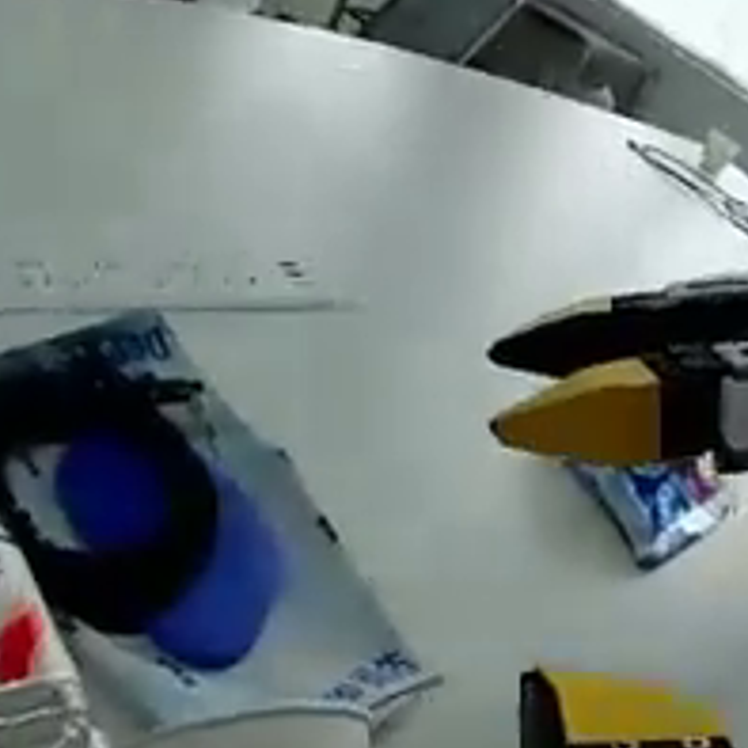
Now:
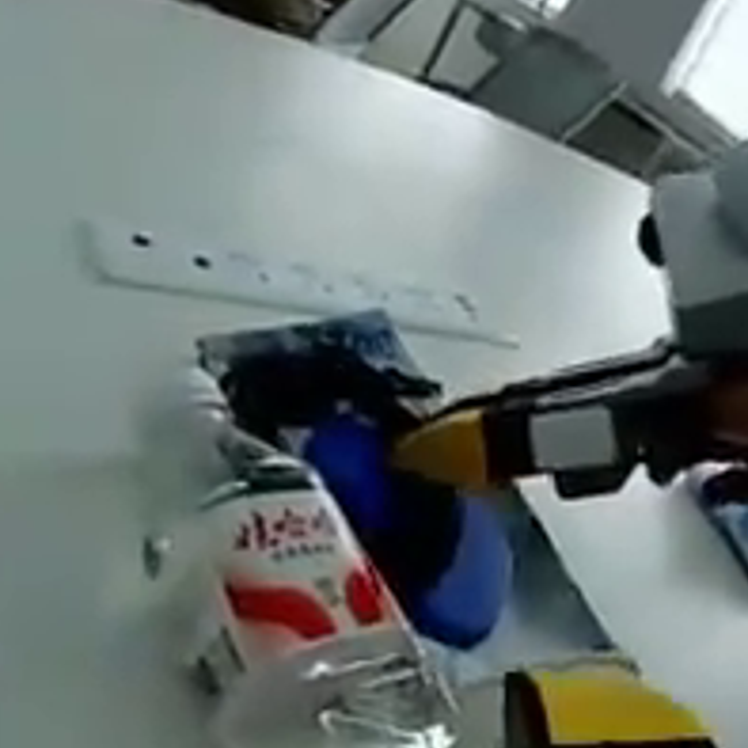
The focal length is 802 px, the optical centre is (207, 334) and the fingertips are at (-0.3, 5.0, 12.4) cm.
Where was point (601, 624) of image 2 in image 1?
[401, 627]
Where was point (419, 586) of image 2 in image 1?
[152, 611]
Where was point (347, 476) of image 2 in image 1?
[93, 495]
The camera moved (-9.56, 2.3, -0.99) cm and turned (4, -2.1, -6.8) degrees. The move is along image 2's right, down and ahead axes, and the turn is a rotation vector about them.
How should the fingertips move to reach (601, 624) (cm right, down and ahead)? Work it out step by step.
In image 1: (401, 627)
Lens distortion: too large to triangulate
Estimated depth ≈ 29.5 cm
Right of the camera ≈ 16.7 cm
Down from the camera ≈ 12.3 cm
From the fingertips = (right, down, depth) − fingertips = (16.7, 12.3, 29.5) − (-0.3, 5.0, 12.4) = (17.0, 7.3, 17.1) cm
Between the fingers? no
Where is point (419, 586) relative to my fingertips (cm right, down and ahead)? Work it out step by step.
In image 1: (152, 611)
Lens distortion: noticeable, but triangulation still works here
With the camera's turn undone = (152, 611) rotated by (-4, 2.1, 6.8) degrees = (144, 667)
Disparity in x = 144 − 419 = -275 px
Pixels from centre = 144 − 207 = -63 px
Depth = (focal length × move right − pixels from centre × move ahead) ÷ disparity = (802 × (-9.56) − (-63) × (-0.99)) ÷ (-275) = (-7667.12 − 62.37) ÷ (-275) = -7729.49 ÷ (-275) = 28.1 cm
Right of the camera ≈ 7.9 cm
Down from the camera ≈ 9.4 cm
From the fingertips = (right, down, depth) − fingertips = (7.9, 9.4, 28.1) − (-0.3, 5.0, 12.4) = (8.2, 4.4, 15.7) cm
Between the fingers? no
